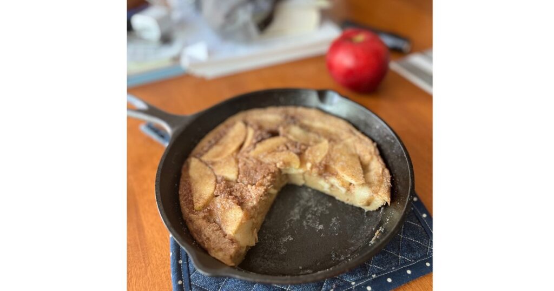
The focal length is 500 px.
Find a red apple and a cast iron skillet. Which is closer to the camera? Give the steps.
Red apple: pixel (358, 60), depth ≈ 66.3 cm
Cast iron skillet: pixel (296, 210), depth ≈ 52.6 cm
Compare the depths: 52.6 < 66.3
Closer: cast iron skillet
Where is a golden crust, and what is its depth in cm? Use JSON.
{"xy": [270, 168], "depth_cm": 53.5}
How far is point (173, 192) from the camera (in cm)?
51.4
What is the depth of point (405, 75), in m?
0.732
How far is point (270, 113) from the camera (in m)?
0.604
